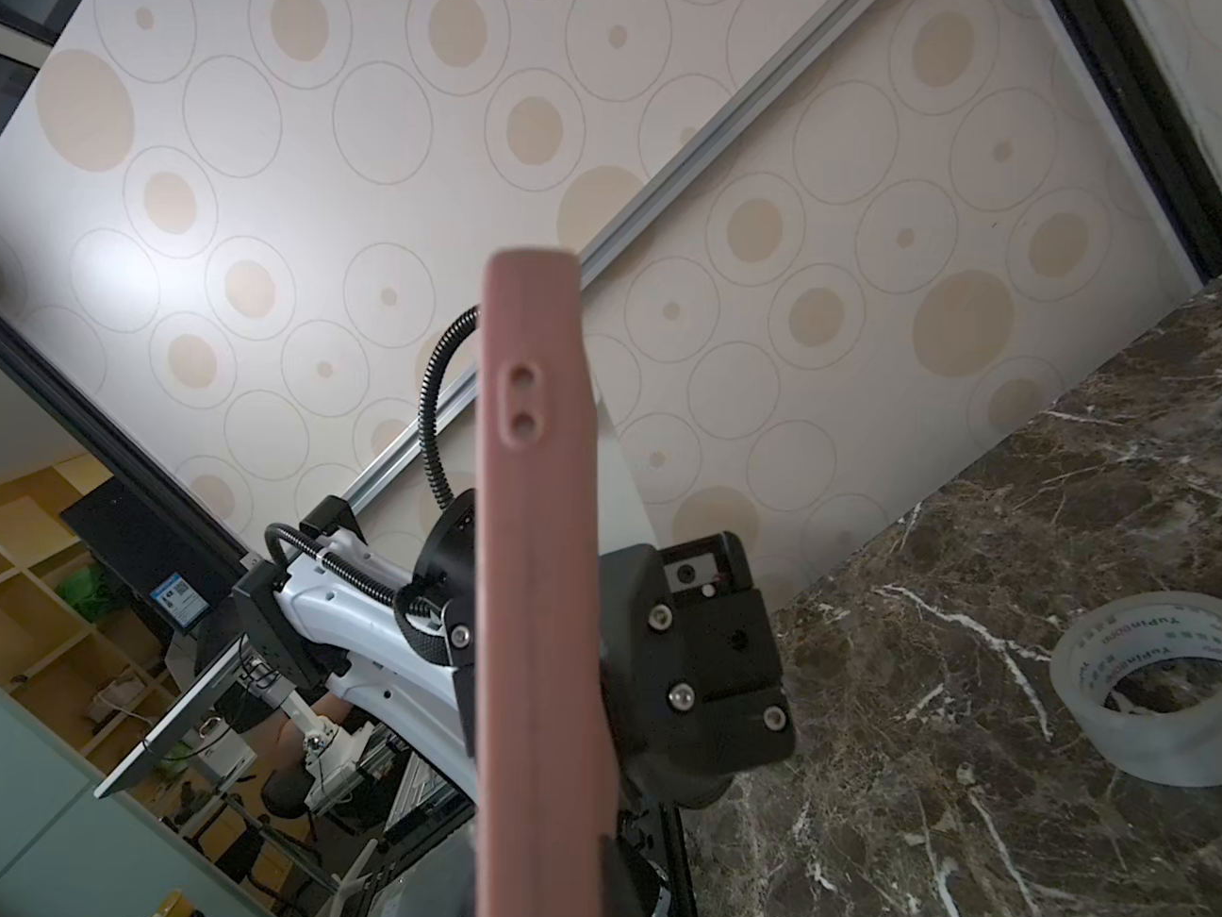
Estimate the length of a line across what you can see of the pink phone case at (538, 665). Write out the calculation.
Physical size ≈ 1.3 cm
Edges: (476, 665), (598, 665)
Size in the image = 598 − 476 = 122 px
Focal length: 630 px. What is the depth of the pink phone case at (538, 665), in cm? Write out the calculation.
Depth = focal length × physical size / size in the image = 630 × 1.3 / 122 = 6.7 cm
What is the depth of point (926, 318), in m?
0.690
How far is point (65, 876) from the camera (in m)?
2.400
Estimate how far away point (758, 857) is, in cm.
51.9
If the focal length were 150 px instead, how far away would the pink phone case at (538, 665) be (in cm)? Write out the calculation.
Depth = focal length × physical size / size in the image = 150 × 1.3 / 122 = 1.6 cm
